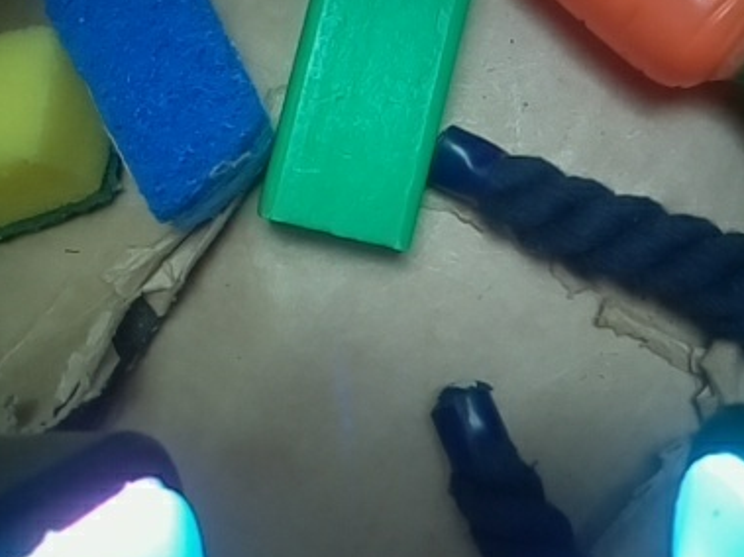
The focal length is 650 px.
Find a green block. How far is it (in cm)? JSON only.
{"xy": [372, 73], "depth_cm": 12.1}
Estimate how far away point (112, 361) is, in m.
0.121
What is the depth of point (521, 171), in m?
0.124
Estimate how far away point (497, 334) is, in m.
0.136
